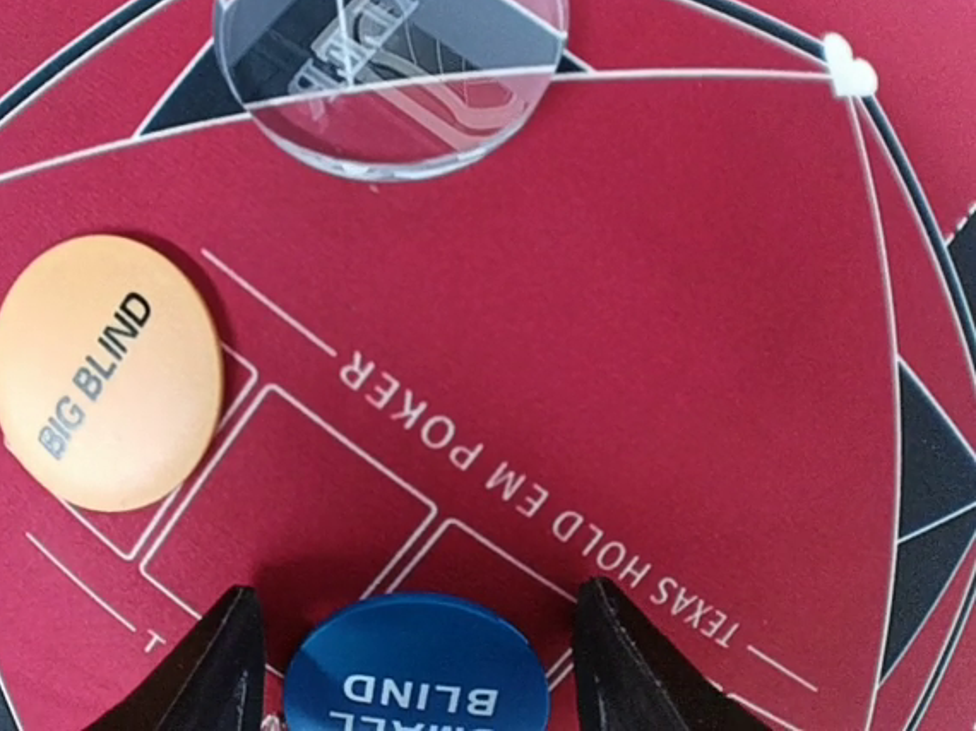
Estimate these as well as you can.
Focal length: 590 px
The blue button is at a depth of 4 in.
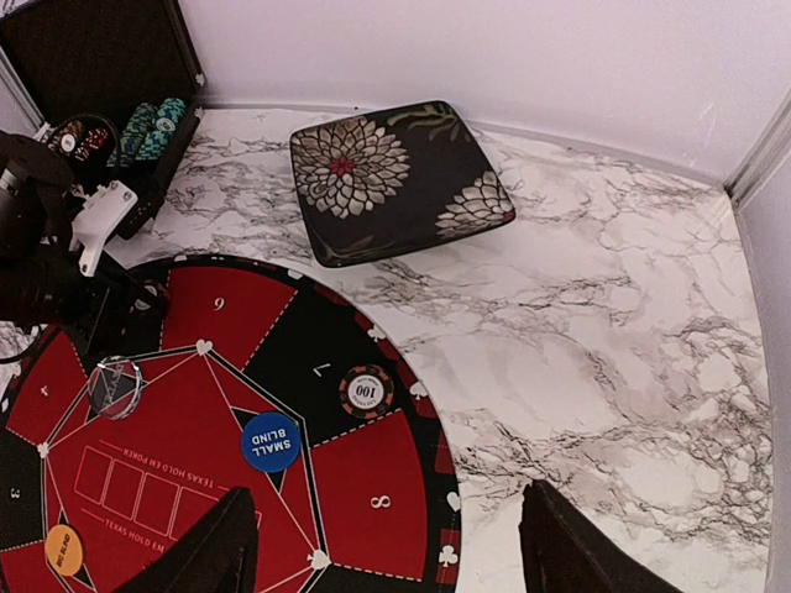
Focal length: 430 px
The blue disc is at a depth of 12 in.
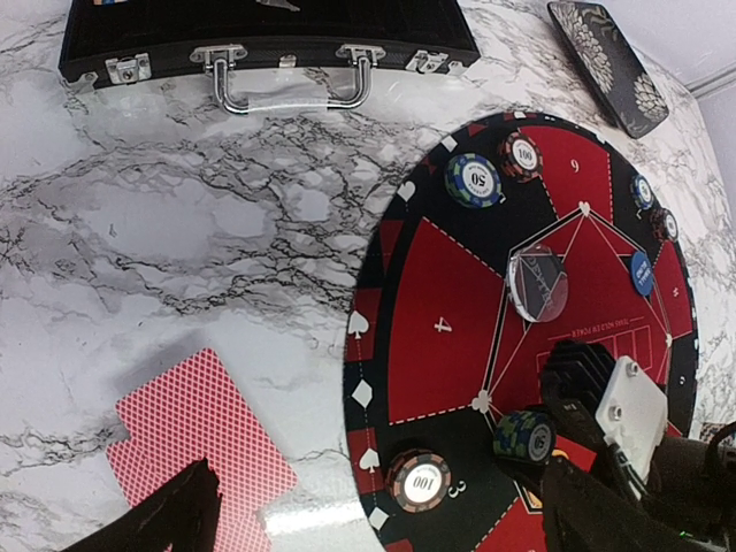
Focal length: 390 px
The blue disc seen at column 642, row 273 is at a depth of 14 in.
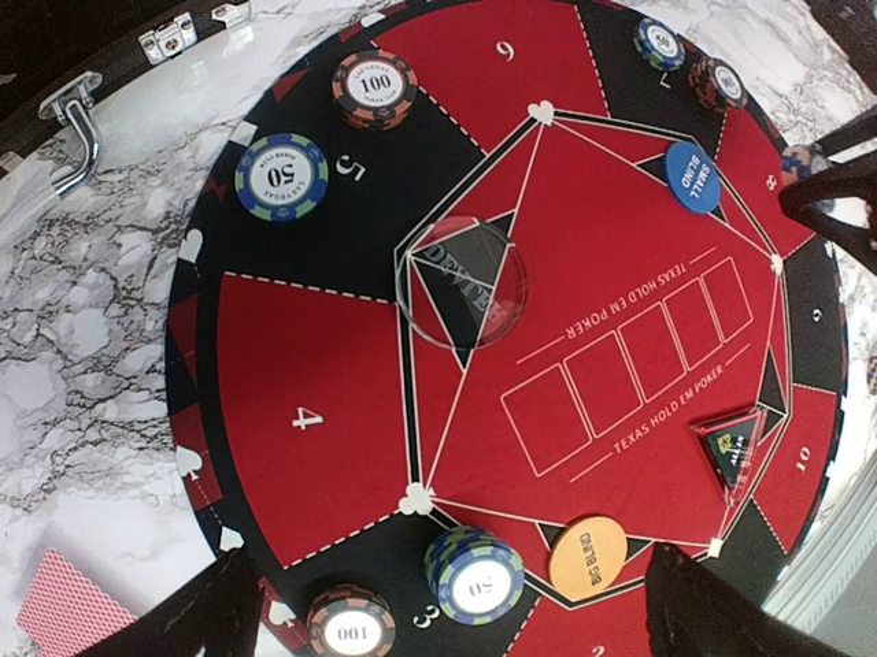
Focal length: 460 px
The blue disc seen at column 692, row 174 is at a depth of 10 in.
